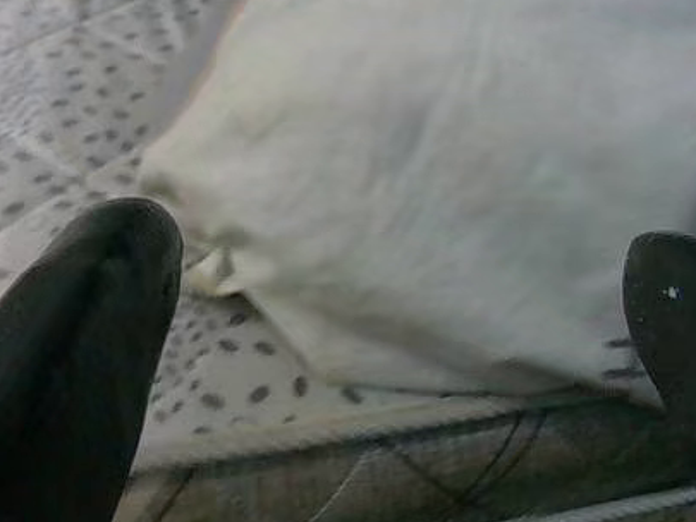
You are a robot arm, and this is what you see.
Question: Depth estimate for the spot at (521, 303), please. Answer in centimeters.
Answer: 24.1 centimeters.

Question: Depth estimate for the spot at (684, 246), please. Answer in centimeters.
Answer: 9.0 centimeters.

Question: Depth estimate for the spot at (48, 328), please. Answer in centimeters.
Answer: 6.8 centimeters.

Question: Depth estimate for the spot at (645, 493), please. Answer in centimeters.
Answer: 32.4 centimeters.

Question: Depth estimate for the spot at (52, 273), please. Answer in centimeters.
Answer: 7.5 centimeters.

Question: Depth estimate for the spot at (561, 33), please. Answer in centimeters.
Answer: 23.3 centimeters.

